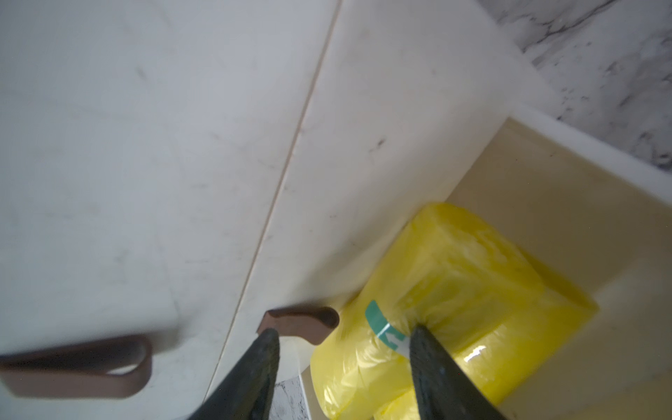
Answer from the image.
(1) Are my fingertips within 4 cm of the brown strap-shaped handle at column 64, row 372?
Solution: nope
